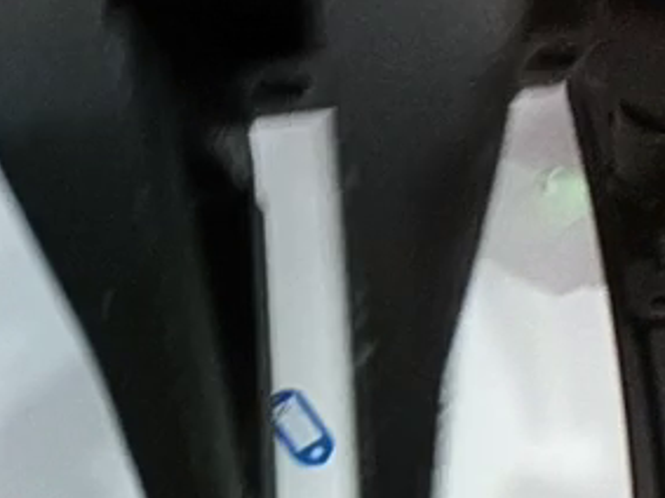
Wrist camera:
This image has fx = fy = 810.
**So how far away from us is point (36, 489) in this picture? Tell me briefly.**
The range from the camera to point (36, 489) is 406 mm.

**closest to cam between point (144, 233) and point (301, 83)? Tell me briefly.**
Of point (144, 233) and point (301, 83), the shallower in depth is point (144, 233).

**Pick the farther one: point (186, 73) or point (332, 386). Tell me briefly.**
Seen from the camera, of point (186, 73) and point (332, 386) the further one is point (332, 386).

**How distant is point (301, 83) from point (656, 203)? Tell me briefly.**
A string stretched from point (656, 203) to point (301, 83) would measure 377 mm.

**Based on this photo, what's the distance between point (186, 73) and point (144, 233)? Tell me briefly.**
Measured in 3D, the distance from point (186, 73) to point (144, 233) is 23 mm.

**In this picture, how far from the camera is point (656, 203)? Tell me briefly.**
Along the camera's viewing axis, point (656, 203) is 435 mm out.

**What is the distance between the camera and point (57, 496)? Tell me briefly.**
Seen from the camera, point (57, 496) lies at a depth of 401 mm.

